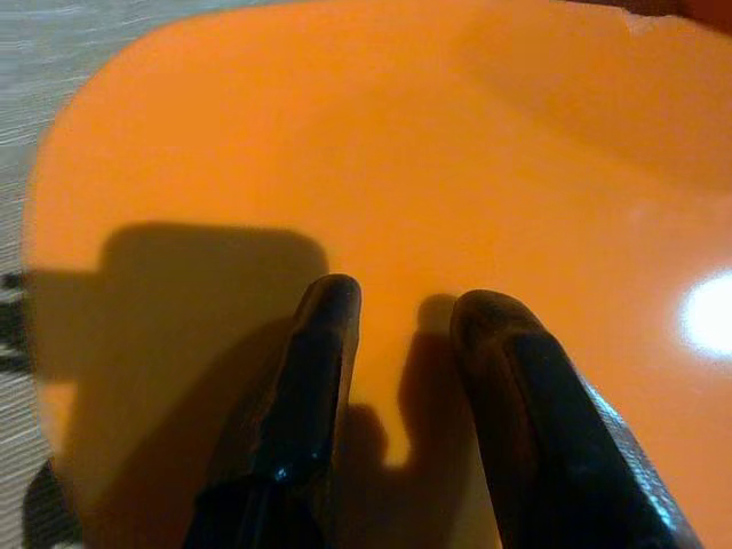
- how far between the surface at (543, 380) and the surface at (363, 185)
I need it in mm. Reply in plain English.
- The real-world distance between the surface at (543, 380) and the surface at (363, 185) is approximately 79 millimetres.
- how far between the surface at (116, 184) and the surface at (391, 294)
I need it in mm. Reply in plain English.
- The real-world distance between the surface at (116, 184) and the surface at (391, 294) is approximately 72 millimetres.
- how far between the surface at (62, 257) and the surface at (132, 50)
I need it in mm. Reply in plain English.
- The real-world distance between the surface at (62, 257) and the surface at (132, 50) is approximately 72 millimetres.
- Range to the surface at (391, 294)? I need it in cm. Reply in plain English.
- The camera sees the surface at (391, 294) at a depth of 11.3 centimetres.
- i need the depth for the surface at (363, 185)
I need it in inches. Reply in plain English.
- The distance between the lens and the surface at (363, 185) is 5.1 inches.
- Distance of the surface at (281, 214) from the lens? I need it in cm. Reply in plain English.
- The surface at (281, 214) sits 11.8 centimetres from the camera.
